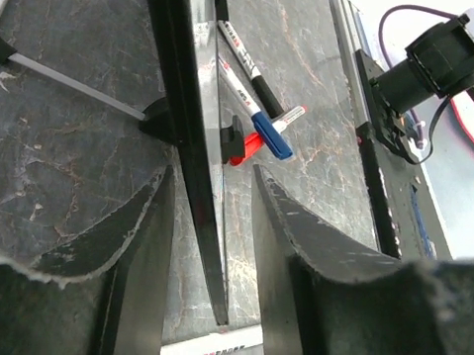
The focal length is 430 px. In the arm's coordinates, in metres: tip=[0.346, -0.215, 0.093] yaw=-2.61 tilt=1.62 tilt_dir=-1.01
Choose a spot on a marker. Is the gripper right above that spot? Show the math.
Marker: pixel (274, 141)
Where the gripper would land: (100, 261)
Gap right in the picture ≈ 0.115 m
Gap up in the picture ≈ 0.122 m
Picture right, in the arm's axes = (cos(yaw), sin(yaw)) = (cos(-2.61), sin(-2.61)) = (-0.862, -0.507)
Picture up, in the arm's axes = (-sin(yaw), cos(yaw)) = (0.507, -0.862)
Move = gap right × picture right + gap up × picture up = 0.115 × (-0.862, -0.507) + 0.122 × (0.507, -0.862) = (-0.037, -0.163) m
Target = tip + move = (0.346, -0.215) + (-0.037, -0.163) = (0.309, -0.378) m
Length of the move = √((-0.037)² + (-0.163)²) = 0.167 m
Lined up (within 0.02 m)? 0.167 ≥ 0.02, so no
